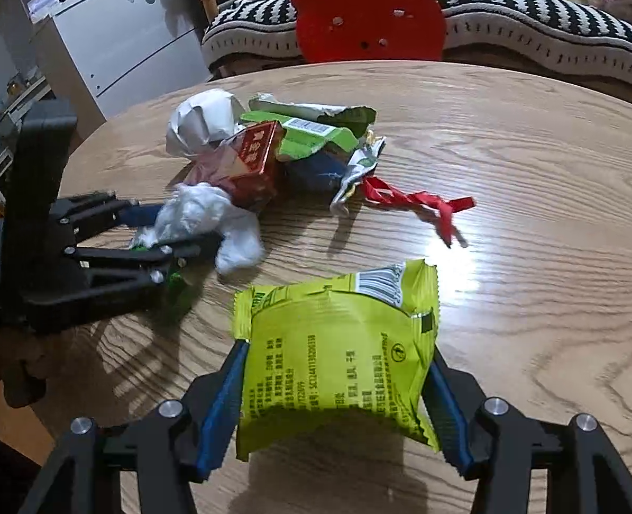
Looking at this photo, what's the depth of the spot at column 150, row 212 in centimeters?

22.5

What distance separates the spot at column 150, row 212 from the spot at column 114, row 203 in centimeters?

3.1

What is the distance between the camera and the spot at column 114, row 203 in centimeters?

20.9

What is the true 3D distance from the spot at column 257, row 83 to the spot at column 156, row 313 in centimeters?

36.6

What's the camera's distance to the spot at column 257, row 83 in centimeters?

42.6

